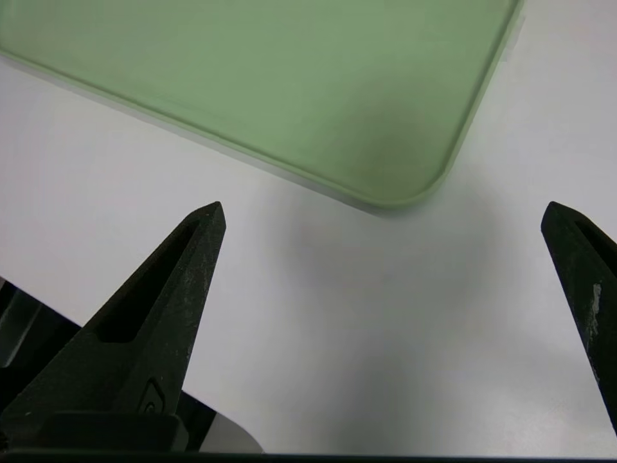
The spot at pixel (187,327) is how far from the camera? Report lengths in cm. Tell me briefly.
Approximately 9.5 cm.
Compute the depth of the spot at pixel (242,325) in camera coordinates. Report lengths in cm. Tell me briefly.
Depth: 25.1 cm.
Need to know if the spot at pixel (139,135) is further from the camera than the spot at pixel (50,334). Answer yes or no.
no
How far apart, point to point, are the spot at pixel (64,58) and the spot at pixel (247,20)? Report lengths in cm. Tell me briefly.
Looks like 14.9 cm.
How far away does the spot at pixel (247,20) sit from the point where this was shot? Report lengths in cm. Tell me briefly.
Maybe 29.0 cm.
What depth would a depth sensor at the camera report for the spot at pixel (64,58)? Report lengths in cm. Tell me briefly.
About 33.2 cm.
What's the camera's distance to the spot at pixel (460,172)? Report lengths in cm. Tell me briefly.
Around 23.0 cm.
